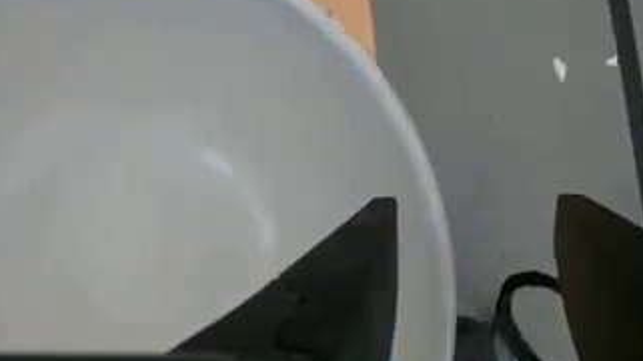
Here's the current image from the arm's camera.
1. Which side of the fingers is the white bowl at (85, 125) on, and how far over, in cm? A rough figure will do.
9 centimetres to the left
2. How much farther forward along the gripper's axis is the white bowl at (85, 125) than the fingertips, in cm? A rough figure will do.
approximately 6 centimetres
